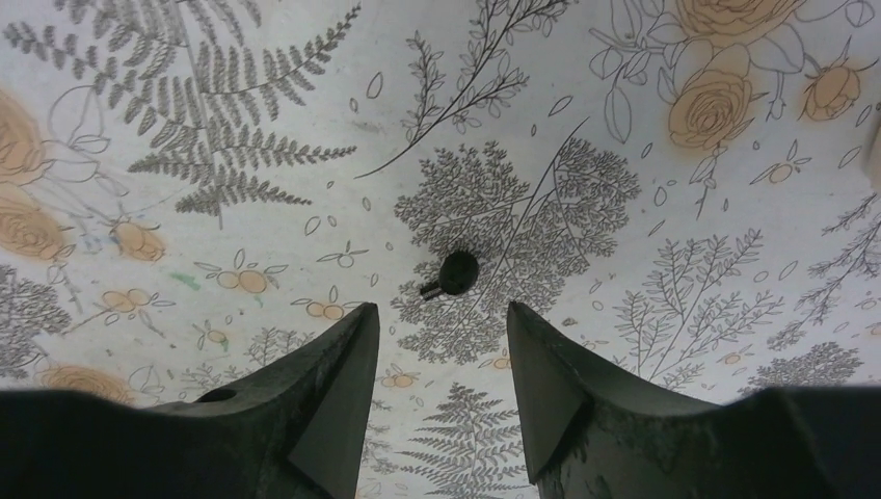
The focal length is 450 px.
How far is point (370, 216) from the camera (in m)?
0.17
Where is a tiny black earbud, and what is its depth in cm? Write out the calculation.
Pixel: (457, 272)
Edges: (439, 269), (466, 291)
Apparent span = √((466 - 439)² + (291 - 269)²) = 35 px
Actual span ≈ 1.4 cm
Depth = focal length × actual span / apparent span = 450 × 1.4 / 35 = 18.0 cm
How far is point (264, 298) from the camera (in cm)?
19.5
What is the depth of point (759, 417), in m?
0.03
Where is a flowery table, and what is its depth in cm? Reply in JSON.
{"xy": [644, 135], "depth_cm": 15.3}
